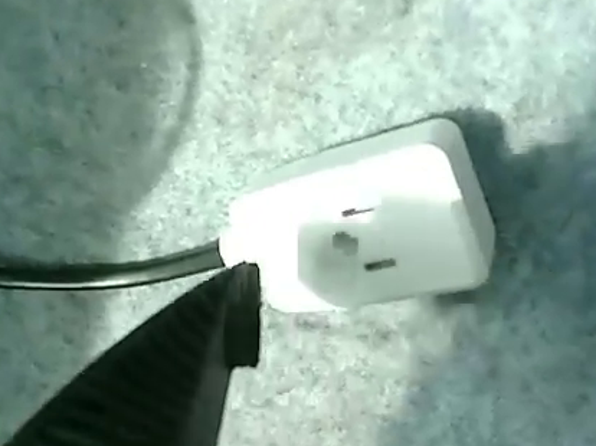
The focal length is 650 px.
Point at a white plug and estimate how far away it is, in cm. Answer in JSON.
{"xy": [380, 219], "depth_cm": 13.0}
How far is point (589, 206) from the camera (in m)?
0.14
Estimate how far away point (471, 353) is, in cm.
15.7
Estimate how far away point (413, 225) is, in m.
0.13
